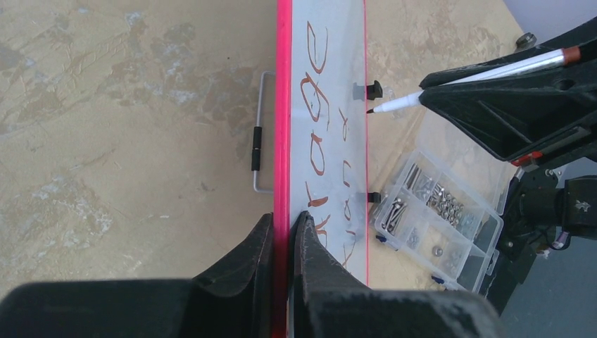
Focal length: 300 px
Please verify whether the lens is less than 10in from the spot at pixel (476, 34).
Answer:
no
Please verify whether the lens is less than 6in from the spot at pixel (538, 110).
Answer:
no
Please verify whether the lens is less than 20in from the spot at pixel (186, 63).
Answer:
yes
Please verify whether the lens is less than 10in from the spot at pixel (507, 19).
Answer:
no
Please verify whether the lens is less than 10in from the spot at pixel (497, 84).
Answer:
yes
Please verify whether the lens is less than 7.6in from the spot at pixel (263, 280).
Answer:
yes
